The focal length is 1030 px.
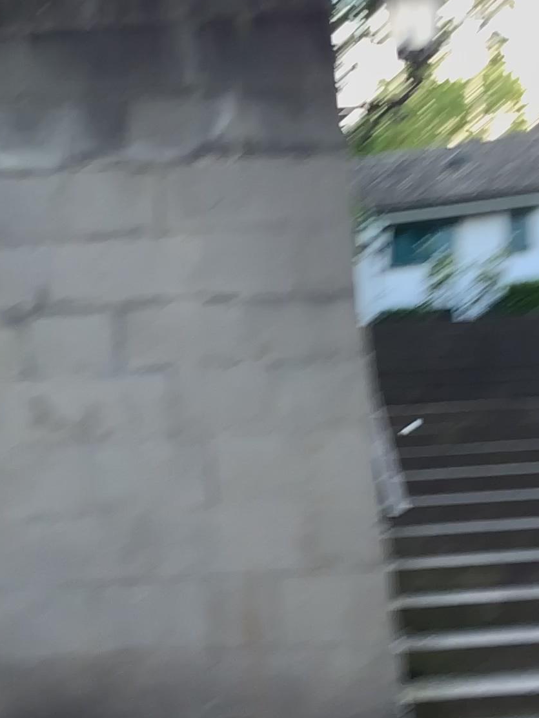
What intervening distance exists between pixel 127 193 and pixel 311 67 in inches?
36.3

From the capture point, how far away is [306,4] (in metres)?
4.40

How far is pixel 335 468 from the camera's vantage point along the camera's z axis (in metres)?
4.17

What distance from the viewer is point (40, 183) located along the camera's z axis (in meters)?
4.35

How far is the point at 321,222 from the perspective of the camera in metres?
4.29

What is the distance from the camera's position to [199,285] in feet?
14.0

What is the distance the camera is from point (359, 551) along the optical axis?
4.13m

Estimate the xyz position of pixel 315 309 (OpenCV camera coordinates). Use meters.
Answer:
(0.19, -0.20, 4.25)

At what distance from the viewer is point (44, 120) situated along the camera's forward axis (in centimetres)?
438

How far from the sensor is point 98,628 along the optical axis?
4127 millimetres

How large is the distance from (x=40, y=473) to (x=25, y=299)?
728 millimetres

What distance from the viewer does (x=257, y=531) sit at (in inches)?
163

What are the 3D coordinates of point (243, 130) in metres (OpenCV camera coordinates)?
(-0.11, -0.94, 4.34)

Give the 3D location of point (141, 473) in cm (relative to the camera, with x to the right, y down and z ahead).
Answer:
(-52, 47, 420)
